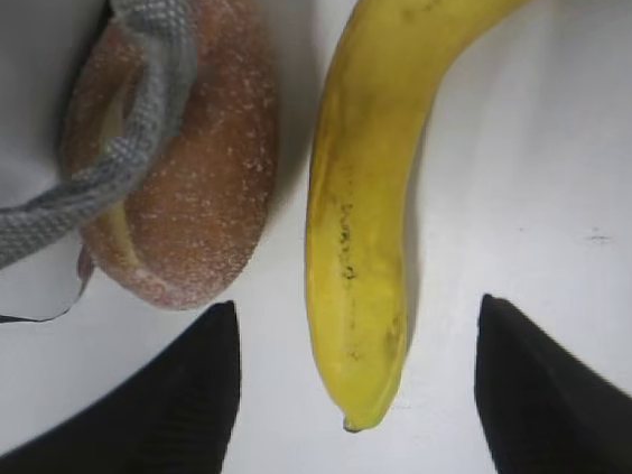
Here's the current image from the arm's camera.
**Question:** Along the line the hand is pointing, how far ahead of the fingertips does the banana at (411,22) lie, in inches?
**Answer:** About 3 inches along the axis.

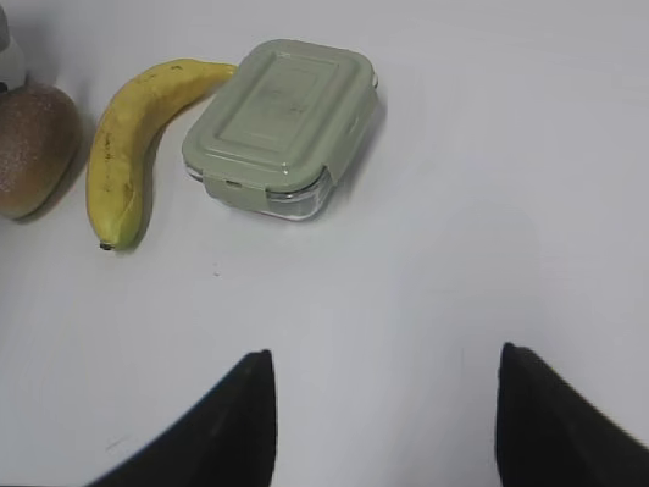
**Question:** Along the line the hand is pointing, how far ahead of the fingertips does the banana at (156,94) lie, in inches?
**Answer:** About 16 inches along the axis.

